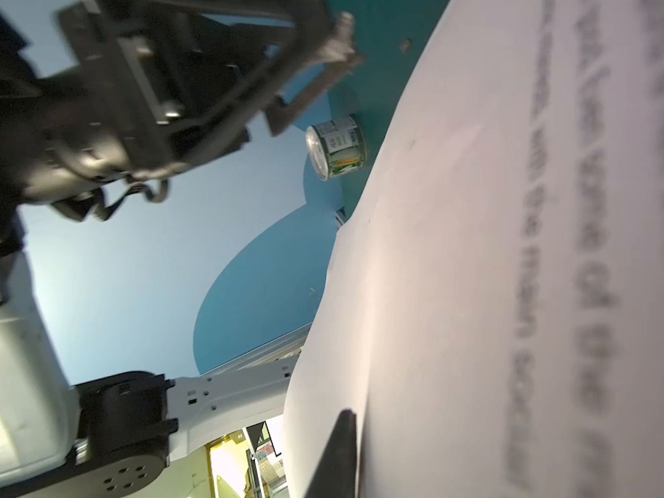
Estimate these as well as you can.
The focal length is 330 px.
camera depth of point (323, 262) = 81.1 centimetres
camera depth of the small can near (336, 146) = 45.2 centimetres
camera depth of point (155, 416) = 35.6 centimetres
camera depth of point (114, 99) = 13.4 centimetres
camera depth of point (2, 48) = 15.2 centimetres
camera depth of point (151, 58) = 13.2 centimetres
